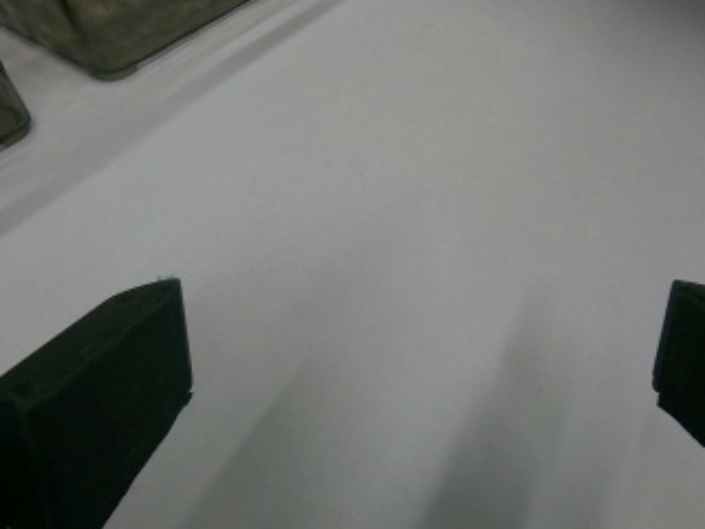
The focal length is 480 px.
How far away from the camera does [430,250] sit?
156mm

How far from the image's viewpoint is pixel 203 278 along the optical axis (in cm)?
14.3

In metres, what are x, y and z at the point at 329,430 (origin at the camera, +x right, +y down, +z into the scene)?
(-0.006, 0.042, 0.121)

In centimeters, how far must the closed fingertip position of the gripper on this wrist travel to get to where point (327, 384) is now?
3.6

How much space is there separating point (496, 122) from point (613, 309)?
0.302ft

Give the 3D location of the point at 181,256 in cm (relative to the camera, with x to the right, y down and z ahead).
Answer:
(-5.1, -0.2, 14.7)

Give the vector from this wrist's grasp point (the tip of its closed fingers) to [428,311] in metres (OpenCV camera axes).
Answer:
(0.007, 0.007, 0.030)

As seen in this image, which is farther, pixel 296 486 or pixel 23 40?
pixel 23 40

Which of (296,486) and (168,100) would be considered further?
(168,100)

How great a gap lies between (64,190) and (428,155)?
4.94 inches

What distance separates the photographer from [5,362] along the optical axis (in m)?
0.125

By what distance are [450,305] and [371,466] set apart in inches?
2.07

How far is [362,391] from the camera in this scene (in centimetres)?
12.7

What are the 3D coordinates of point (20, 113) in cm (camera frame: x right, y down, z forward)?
(-11.2, -5.1, 16.7)

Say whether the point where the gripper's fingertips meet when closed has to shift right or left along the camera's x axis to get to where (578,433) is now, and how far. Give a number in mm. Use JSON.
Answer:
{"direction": "right", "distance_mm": 45}

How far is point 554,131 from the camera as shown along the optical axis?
7.76 inches

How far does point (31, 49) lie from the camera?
0.199m

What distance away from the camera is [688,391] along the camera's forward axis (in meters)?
0.071

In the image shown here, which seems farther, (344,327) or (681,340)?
(344,327)

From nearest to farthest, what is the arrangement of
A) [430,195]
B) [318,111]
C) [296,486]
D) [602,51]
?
[296,486], [430,195], [318,111], [602,51]

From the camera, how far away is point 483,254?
0.157 metres

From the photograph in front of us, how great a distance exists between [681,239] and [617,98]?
0.084 m

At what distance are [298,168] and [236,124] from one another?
32mm

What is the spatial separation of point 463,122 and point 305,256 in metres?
0.095

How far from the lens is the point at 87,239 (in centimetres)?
14.9

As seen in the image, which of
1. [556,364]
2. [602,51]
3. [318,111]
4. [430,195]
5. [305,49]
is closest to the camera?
[556,364]

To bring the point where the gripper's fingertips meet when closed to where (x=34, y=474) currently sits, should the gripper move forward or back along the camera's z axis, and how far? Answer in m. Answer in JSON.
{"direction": "back", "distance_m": 0.055}
